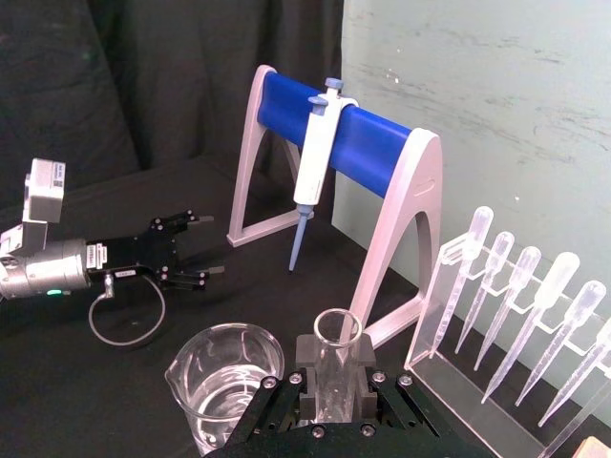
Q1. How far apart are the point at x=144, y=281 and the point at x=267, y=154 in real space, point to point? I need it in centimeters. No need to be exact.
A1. 50 centimeters.

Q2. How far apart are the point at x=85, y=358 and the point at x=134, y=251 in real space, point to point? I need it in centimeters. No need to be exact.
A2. 15 centimeters.

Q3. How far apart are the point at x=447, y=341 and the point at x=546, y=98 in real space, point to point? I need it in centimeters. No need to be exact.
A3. 42 centimeters.

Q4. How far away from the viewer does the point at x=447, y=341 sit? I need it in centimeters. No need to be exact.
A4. 48 centimeters.

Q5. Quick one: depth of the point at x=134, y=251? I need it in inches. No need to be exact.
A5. 17 inches.

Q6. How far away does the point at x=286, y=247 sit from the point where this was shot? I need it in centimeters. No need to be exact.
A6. 63 centimeters.

